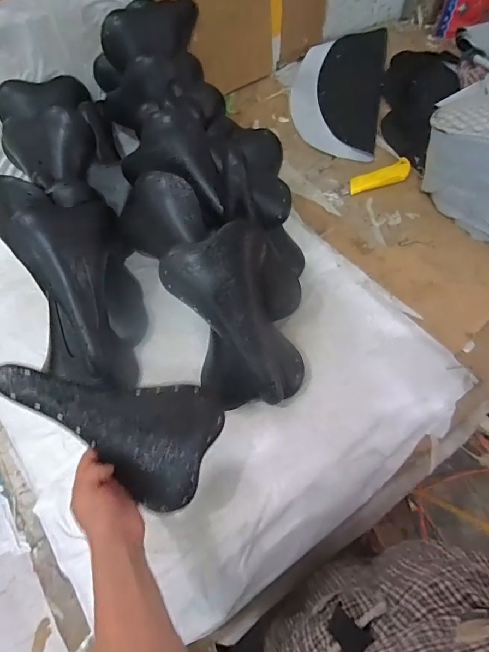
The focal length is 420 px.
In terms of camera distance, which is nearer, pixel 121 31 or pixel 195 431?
pixel 195 431

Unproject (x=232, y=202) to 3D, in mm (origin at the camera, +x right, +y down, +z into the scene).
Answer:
(-17, -183, 609)

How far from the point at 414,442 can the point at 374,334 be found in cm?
16.9

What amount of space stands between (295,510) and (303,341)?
0.241 metres

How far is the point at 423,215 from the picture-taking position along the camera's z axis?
29.39 inches

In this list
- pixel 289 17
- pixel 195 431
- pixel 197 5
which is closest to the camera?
pixel 195 431

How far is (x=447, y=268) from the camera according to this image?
0.691 meters

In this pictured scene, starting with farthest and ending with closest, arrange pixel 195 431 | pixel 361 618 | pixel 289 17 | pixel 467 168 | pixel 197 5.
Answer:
pixel 289 17
pixel 197 5
pixel 467 168
pixel 195 431
pixel 361 618

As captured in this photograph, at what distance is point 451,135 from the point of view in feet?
2.102

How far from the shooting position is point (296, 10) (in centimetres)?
86.1

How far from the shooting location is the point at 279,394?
23.67 inches

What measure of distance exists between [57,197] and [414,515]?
1210mm

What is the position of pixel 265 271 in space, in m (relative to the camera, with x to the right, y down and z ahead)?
(0.031, -0.081, 0.622)

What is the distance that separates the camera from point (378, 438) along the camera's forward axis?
24.11 inches

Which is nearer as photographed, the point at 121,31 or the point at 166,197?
the point at 166,197

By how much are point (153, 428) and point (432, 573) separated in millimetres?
329

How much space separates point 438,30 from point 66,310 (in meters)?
1.110

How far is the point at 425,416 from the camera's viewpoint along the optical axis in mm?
626

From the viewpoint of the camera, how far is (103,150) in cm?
69.4

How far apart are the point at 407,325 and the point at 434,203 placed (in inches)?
10.04

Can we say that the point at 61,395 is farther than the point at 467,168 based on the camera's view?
No

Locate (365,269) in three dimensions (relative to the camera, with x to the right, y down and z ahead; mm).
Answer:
(214, -102, 736)

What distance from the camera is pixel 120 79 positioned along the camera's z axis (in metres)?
0.702
